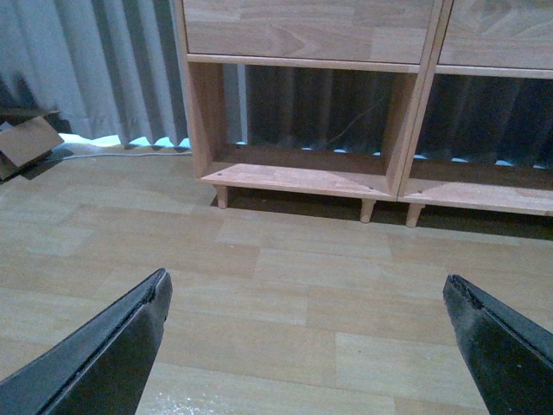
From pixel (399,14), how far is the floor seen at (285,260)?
Roughly 63.1 centimetres.

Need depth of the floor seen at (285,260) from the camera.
Roughly 90.5 centimetres.

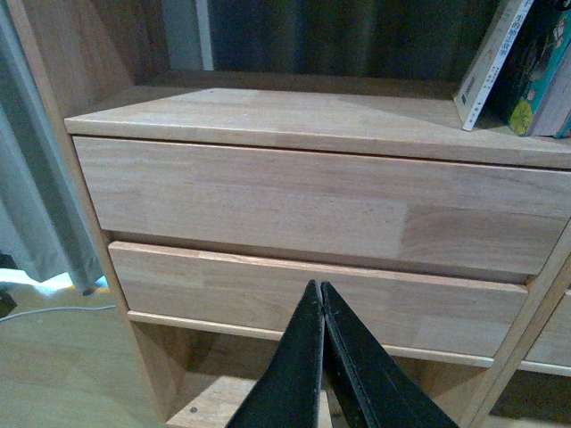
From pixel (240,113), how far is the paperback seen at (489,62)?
Roughly 26.8 centimetres.

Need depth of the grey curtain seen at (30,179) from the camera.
Roughly 91.1 centimetres.

